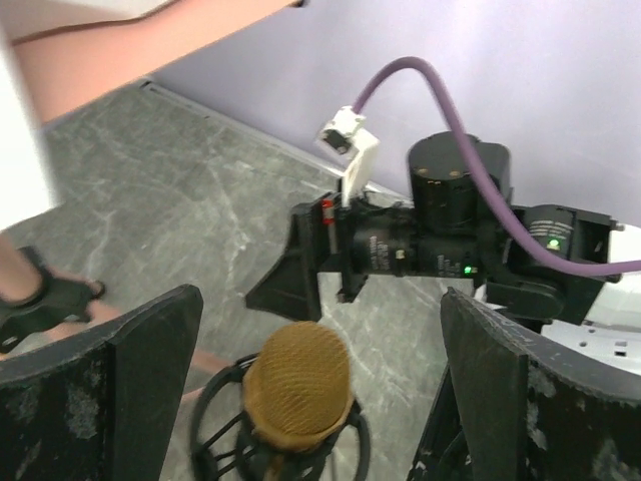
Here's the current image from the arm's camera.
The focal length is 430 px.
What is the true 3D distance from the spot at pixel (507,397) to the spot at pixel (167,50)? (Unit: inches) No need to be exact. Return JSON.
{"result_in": 6}
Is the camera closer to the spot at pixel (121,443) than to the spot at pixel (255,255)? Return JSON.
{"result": true}
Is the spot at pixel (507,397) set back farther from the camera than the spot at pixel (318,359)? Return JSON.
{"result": false}
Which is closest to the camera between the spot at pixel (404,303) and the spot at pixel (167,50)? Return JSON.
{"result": "spot at pixel (167,50)"}
